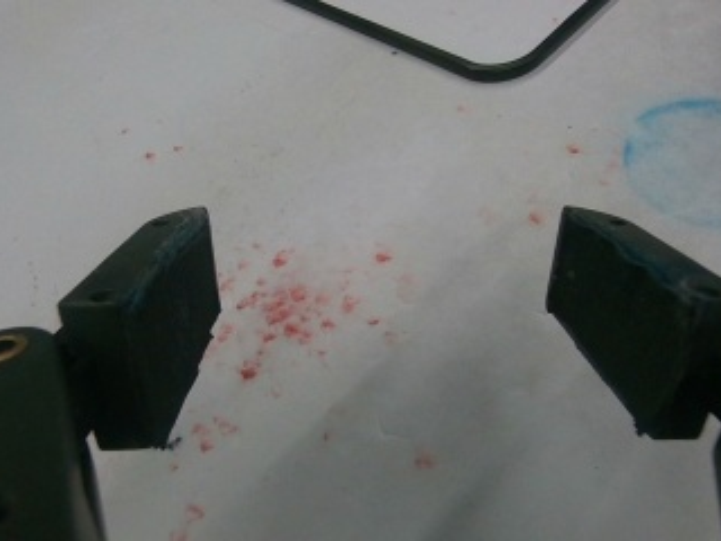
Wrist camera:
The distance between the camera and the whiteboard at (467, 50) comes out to 18.1 cm.
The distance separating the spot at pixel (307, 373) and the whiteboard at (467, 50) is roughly 13.2 cm.
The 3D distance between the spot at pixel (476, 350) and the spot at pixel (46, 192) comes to 17.9 cm.
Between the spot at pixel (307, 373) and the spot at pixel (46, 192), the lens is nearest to the spot at pixel (307, 373).
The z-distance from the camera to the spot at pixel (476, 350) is 12.5 cm.
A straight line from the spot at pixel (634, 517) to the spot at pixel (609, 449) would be 1.4 cm long.
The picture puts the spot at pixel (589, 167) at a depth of 14.7 cm.
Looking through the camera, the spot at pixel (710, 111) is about 14.8 cm away.
